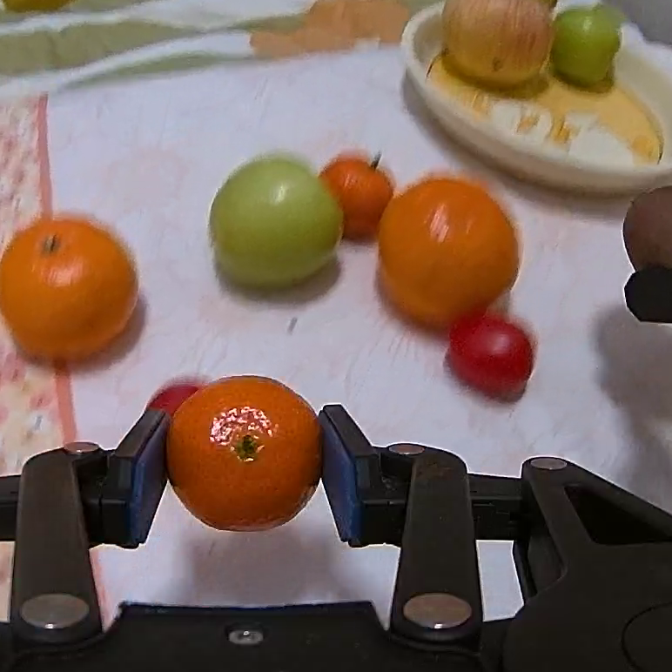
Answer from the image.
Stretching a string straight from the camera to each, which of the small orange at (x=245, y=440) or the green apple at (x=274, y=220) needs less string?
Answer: the small orange
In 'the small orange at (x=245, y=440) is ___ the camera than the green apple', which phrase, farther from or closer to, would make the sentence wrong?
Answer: farther from
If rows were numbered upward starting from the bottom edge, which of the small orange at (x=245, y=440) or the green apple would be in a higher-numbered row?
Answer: the green apple
